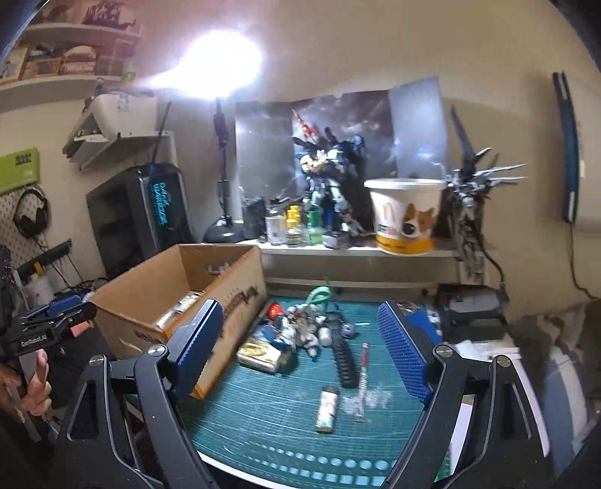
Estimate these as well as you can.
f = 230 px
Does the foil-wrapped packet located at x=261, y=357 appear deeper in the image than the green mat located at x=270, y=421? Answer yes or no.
yes
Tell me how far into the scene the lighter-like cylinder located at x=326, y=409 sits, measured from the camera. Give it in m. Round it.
Maybe 0.26 metres.
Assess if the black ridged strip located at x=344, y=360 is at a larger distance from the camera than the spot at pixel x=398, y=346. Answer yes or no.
yes
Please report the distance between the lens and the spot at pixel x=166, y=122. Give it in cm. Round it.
It's roughly 71 centimetres from the lens.
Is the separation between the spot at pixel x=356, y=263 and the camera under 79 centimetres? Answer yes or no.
yes
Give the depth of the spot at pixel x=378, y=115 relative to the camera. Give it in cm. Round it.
53 centimetres.
